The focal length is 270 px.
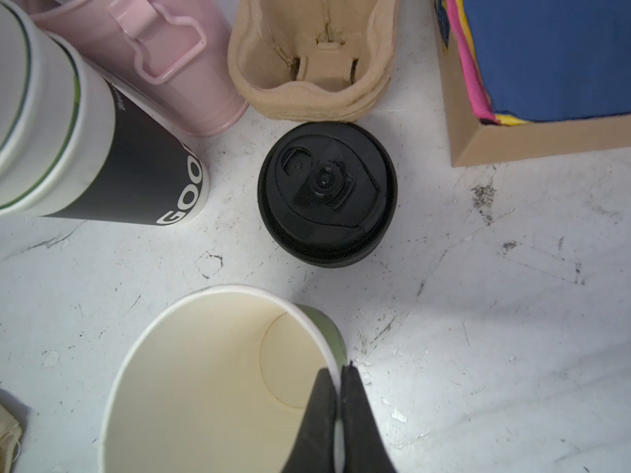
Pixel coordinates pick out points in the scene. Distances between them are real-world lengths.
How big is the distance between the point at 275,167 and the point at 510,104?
0.443 feet

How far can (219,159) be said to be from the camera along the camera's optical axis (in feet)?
0.78

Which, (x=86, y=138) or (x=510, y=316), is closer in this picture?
(x=86, y=138)

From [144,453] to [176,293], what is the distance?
138 mm

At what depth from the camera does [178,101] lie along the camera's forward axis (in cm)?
19.6

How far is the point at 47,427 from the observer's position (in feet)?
0.80

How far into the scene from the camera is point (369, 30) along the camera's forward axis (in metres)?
0.16

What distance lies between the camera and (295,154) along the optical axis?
0.17 meters

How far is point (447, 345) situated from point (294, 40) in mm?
238

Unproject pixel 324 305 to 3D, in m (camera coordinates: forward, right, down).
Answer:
(0.200, 0.007, 0.048)

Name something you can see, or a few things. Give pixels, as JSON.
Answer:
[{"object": "cup", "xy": [208, 388]}]

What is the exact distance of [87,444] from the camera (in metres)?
0.23

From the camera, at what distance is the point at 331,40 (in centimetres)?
20.9

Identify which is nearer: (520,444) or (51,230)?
(520,444)

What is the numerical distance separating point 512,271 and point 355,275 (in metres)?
0.11

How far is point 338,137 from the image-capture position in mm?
165

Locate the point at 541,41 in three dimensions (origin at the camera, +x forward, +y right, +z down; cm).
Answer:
(13.4, 12.4, -9.9)

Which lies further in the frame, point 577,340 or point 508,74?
point 577,340
